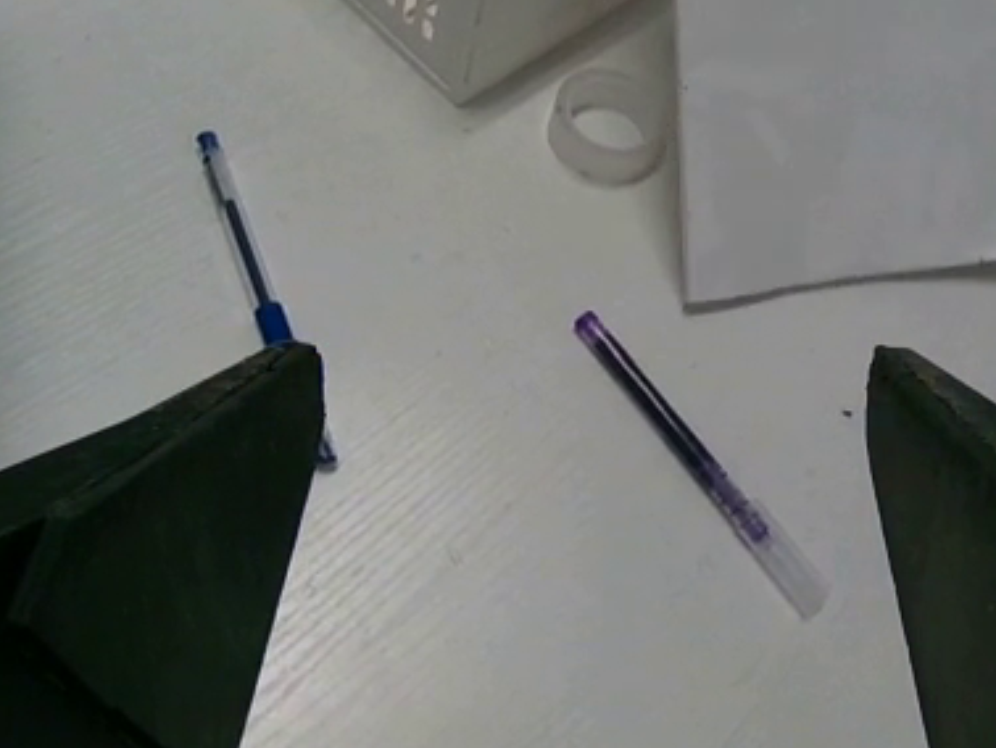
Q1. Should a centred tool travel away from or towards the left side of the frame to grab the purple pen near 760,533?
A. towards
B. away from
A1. B.

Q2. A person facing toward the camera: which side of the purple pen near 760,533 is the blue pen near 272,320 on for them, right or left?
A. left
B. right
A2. B.

